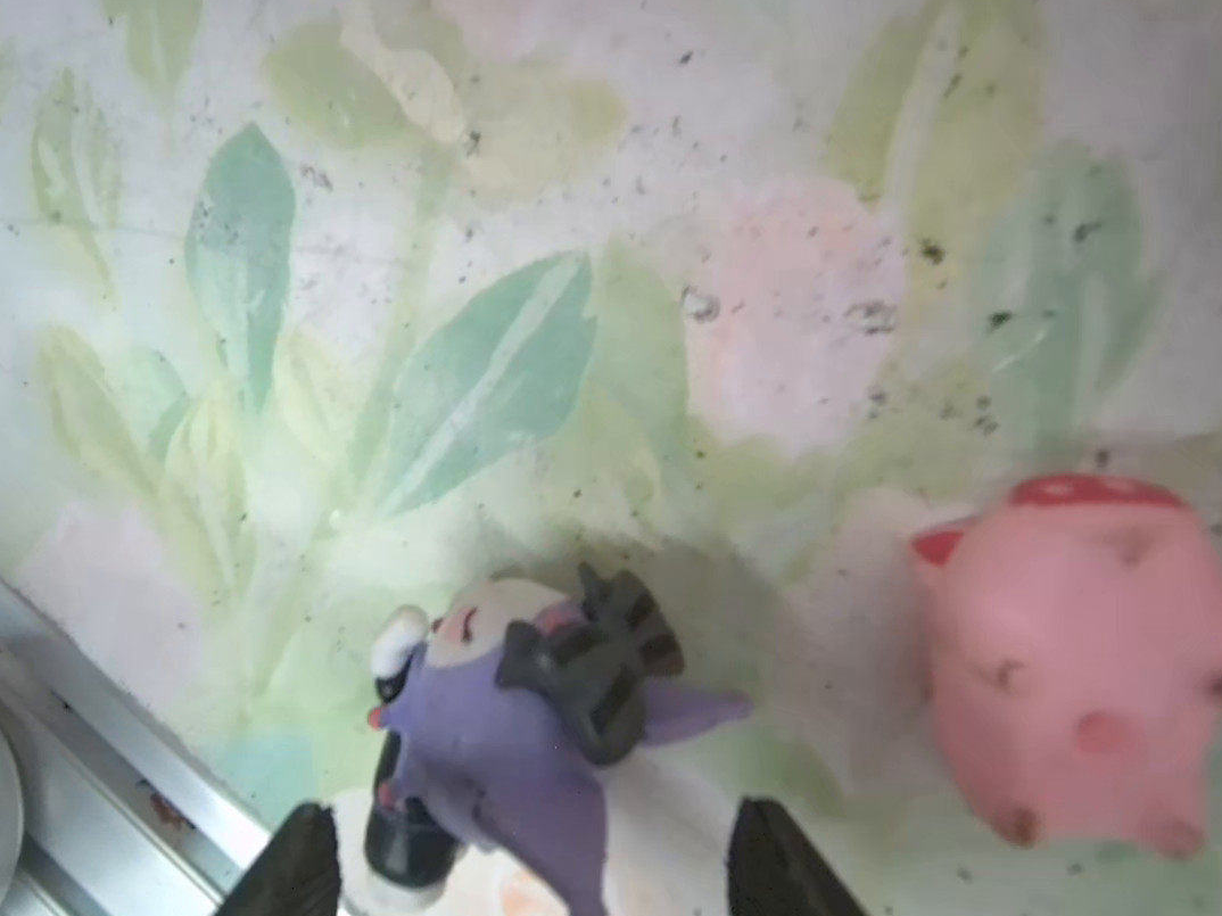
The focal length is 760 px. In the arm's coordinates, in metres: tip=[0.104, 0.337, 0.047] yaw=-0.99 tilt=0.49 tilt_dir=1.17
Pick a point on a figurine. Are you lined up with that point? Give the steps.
Figurine: at (1090, 645)
Where the gripper would land: (525, 846)
Error right in the image: about 0.063 m
Error up in the image: about 0.025 m
Image right, in the arm's axes = (cos(yaw), sin(yaw)) = (cos(-0.99), sin(-0.99)) = (0.549, -0.836)
Image up, in the arm's axes = (-sin(yaw), cos(yaw)) = (0.836, 0.549)
Move = error right * image right + error up * image up = 0.063 * (0.549, -0.836) + 0.025 * (0.836, 0.549) = (0.055, -0.039) m
New position = tip + move = (0.104, 0.337) + (0.055, -0.039) = (0.159, 0.298) m
Distance to move = sqrt(0.055^2 + (-0.039)^2) = 0.067 m
Lined up (within 0.02 m)? 0.067 >= 0.02, so no
